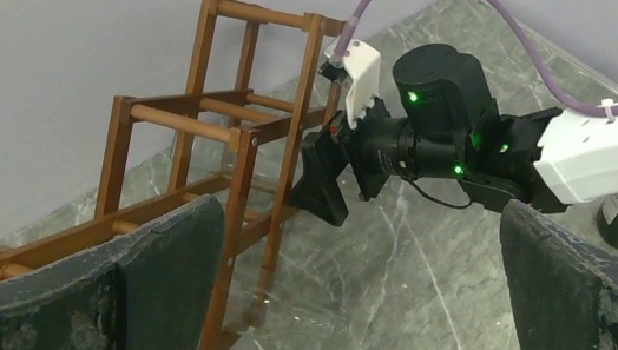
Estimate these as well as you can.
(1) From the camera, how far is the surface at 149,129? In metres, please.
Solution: about 0.70 metres
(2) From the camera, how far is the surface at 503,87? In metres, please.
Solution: about 0.72 metres
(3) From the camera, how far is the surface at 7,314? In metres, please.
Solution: about 0.07 metres
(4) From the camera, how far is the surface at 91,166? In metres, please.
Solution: about 0.69 metres
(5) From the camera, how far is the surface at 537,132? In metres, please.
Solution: about 0.38 metres
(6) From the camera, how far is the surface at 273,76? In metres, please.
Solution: about 0.76 metres
